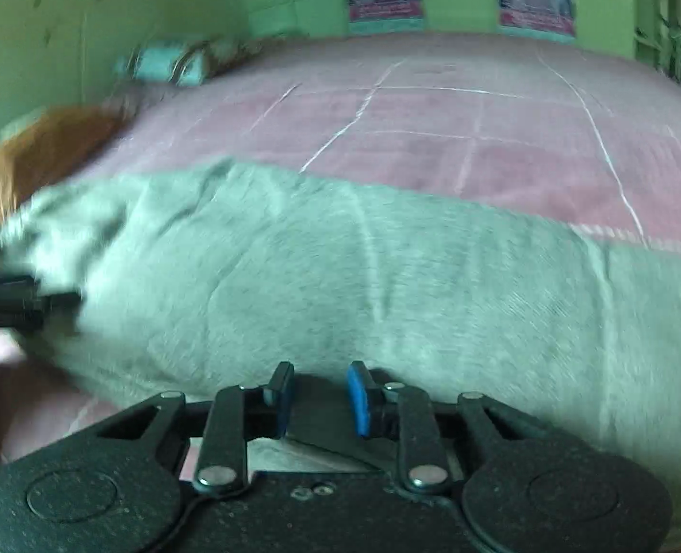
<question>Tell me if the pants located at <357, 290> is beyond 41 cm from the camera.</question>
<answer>no</answer>
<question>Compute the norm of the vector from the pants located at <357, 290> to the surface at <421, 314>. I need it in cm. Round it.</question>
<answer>approx. 4 cm</answer>
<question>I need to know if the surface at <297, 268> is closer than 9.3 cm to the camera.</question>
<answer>no</answer>
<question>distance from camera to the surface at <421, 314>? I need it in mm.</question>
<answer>approx. 181 mm</answer>
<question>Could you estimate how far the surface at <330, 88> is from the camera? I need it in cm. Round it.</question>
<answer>approx. 53 cm</answer>
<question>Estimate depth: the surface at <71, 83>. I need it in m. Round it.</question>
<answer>approx. 0.91 m</answer>
